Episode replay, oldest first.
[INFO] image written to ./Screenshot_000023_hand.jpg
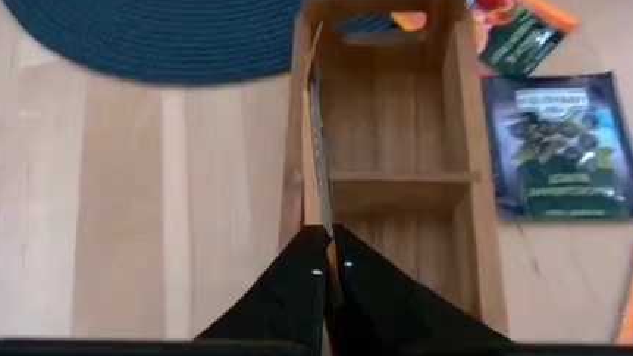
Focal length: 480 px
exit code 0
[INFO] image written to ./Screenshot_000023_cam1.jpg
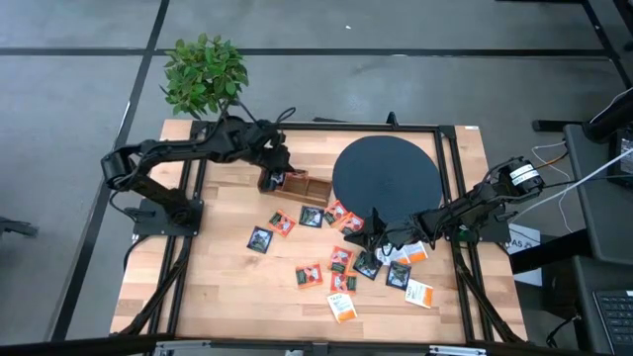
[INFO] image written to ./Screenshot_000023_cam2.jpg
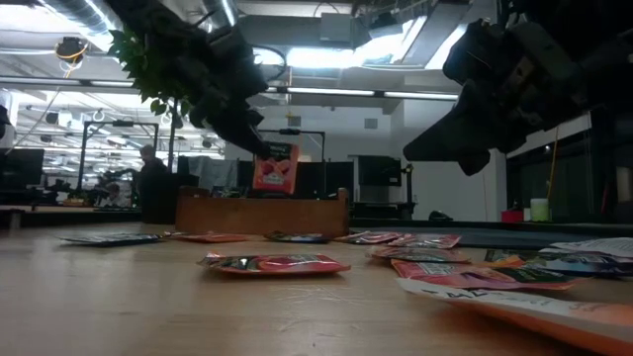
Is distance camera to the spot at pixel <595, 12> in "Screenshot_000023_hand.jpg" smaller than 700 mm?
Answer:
yes
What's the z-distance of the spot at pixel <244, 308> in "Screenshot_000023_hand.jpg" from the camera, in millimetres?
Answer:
65
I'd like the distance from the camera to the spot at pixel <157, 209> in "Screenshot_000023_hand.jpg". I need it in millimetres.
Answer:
242
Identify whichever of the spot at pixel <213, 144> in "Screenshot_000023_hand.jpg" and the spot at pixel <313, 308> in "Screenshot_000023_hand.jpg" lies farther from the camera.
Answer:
spot at pixel <213, 144> in "Screenshot_000023_hand.jpg"
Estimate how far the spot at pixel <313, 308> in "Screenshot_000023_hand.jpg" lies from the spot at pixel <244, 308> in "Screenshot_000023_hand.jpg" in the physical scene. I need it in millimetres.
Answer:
9
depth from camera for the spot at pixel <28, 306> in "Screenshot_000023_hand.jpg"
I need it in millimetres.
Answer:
228
